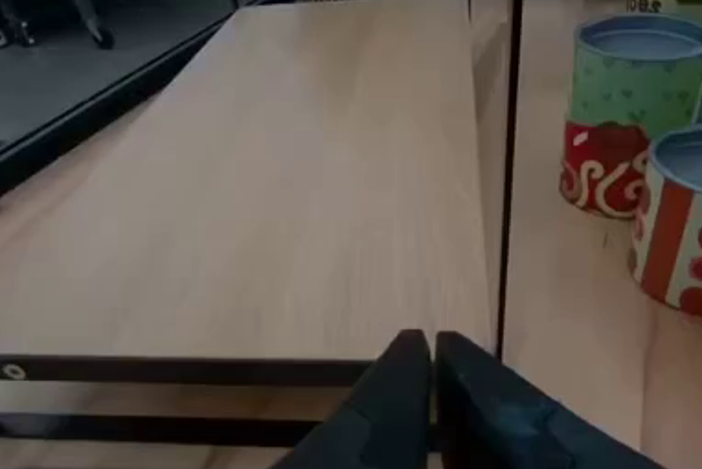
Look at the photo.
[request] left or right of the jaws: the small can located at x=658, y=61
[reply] right
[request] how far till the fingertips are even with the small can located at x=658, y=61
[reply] about 16.9 cm
